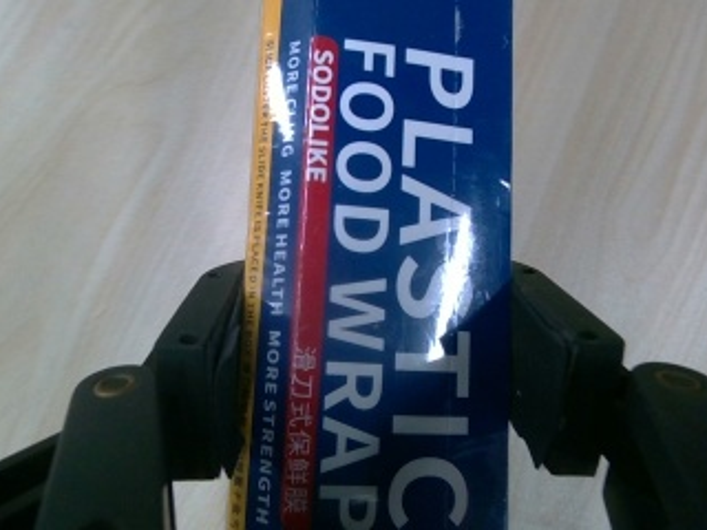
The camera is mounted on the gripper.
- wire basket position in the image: Wire basket not visible
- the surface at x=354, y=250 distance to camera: 8 cm
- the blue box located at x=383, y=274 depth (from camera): 8 cm
